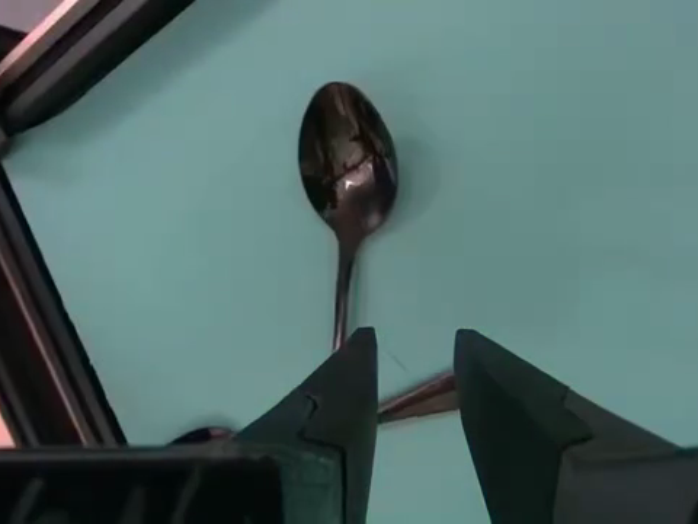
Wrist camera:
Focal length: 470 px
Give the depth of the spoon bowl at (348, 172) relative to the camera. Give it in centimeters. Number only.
16.5
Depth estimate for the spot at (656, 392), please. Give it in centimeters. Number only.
15.1
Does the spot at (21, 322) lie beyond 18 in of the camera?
no
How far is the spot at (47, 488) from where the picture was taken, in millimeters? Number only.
36
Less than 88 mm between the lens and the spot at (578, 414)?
yes
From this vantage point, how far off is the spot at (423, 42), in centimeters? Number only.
16.4
